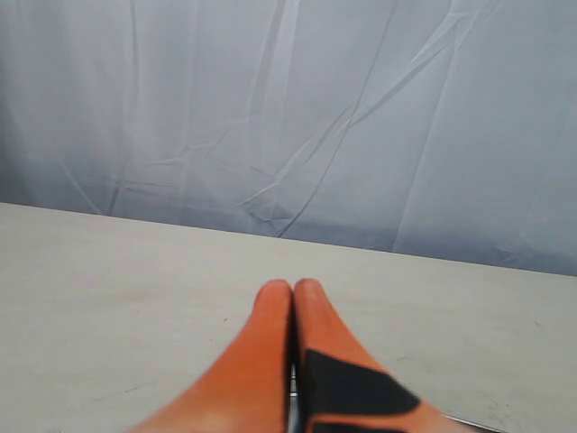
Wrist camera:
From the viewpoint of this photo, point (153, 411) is 355 mm away.
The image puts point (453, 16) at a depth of 664 mm.
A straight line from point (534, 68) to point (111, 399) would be 734 mm long.
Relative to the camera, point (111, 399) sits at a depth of 357 mm.
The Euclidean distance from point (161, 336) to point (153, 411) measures 88 mm.
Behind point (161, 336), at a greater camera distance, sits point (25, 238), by 116 mm.
